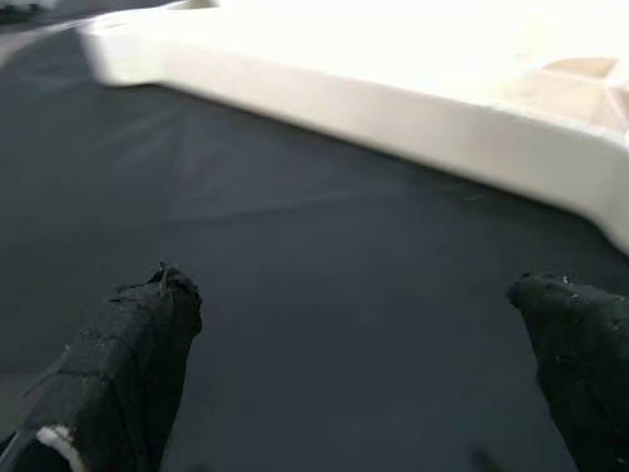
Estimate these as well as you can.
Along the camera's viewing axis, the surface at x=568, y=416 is 0.083m out.
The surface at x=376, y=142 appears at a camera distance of 0.262m.
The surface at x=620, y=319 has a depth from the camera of 0.073m.
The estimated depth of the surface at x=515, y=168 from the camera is 0.219m.
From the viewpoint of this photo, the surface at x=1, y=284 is 0.205m away.
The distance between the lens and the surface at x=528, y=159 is 0.213m.
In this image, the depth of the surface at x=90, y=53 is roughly 0.410m.
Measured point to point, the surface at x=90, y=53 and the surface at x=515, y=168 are 0.347m apart.
